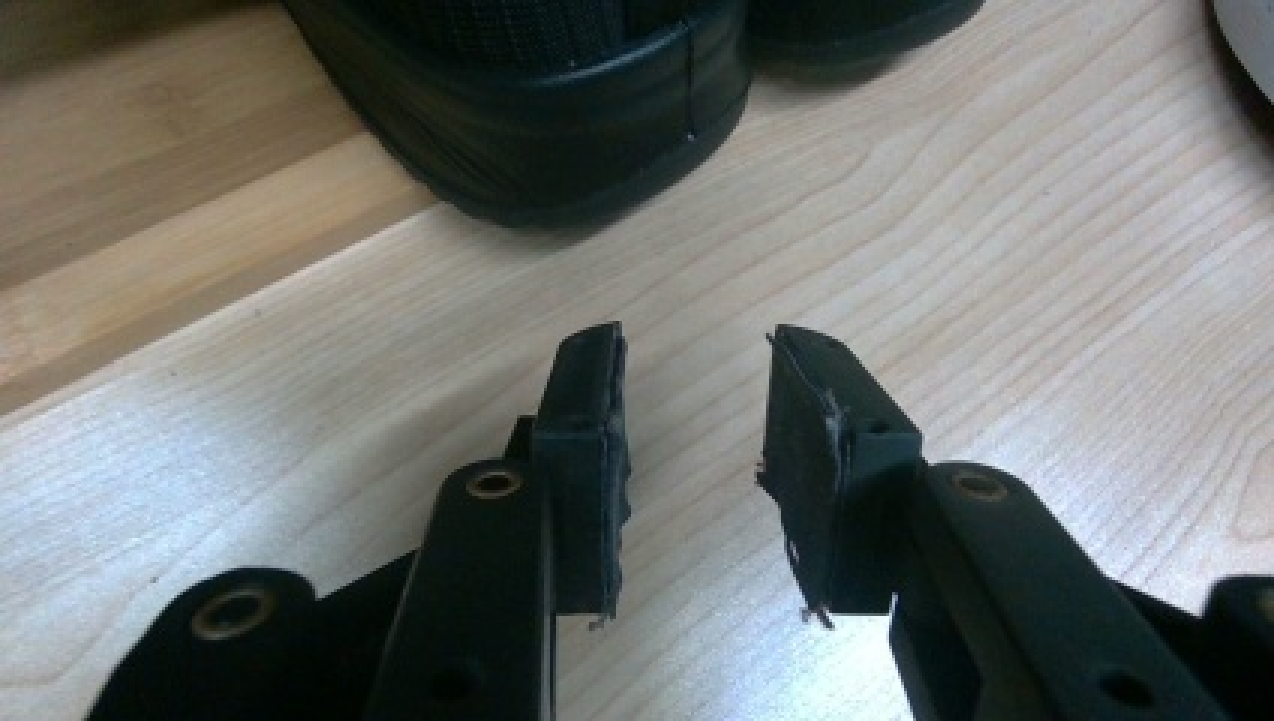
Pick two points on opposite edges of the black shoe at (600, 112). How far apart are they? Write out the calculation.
Actual size ≈ 8.7 cm
Endpoints: (359, 112), (740, 112)
Size in pixels = 740 - 359 = 381 px
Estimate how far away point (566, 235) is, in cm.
16.5
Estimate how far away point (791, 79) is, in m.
0.187
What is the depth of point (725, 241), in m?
0.168
